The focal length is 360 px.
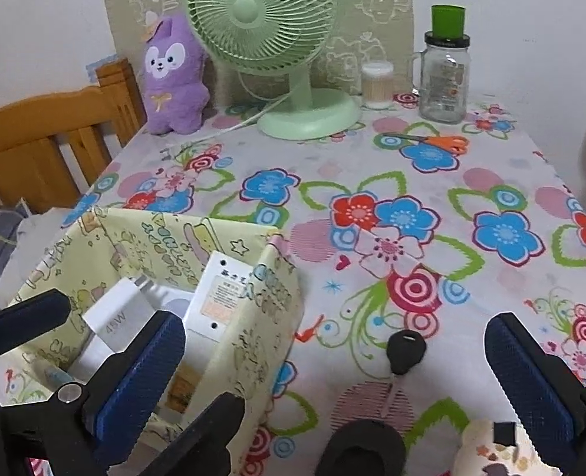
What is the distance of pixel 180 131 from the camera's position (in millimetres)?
618

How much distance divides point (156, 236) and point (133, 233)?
0.092ft

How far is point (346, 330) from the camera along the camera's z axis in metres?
0.290

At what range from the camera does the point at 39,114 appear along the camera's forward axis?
68.8 centimetres

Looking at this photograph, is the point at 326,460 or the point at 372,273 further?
the point at 372,273

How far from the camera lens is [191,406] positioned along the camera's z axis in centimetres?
15.9

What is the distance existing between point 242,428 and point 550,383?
18.5 centimetres

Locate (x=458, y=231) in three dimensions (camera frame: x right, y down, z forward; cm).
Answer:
(17.1, -0.5, 34.8)

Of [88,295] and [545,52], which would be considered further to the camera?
[545,52]

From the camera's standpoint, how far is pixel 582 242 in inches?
11.84

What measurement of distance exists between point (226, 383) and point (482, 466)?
174 millimetres

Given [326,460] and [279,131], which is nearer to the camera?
[326,460]

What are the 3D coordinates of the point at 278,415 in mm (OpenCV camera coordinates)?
(-13, 130, 245)

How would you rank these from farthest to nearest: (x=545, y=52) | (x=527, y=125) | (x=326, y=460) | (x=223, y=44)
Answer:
(x=527, y=125), (x=545, y=52), (x=223, y=44), (x=326, y=460)

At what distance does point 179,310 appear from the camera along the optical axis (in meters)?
0.308

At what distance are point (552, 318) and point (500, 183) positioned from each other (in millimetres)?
202

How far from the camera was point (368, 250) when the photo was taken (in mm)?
347

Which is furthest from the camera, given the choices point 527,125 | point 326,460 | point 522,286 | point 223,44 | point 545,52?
point 527,125

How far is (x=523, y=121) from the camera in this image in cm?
62.9

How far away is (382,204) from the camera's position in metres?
0.398

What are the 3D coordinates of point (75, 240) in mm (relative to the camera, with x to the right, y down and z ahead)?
(-196, 5, 285)

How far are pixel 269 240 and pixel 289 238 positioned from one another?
14.0 centimetres

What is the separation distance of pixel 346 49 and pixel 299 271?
460mm
